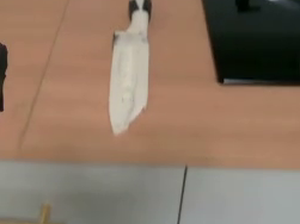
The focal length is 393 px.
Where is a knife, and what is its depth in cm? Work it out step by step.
Position in the image: (129, 69)
Edges: (111, 57), (149, 59)
Size in pixels = √((149 − 111)² + (59 − 57)²) = 38 px
Actual size ≈ 4.1 cm
Distance = focal length × actual size ÷ size in pixels = 393 × 4.1 ÷ 38 = 42.4 cm
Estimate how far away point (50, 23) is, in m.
0.509
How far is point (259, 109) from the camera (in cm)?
39.8
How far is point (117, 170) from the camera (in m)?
0.378
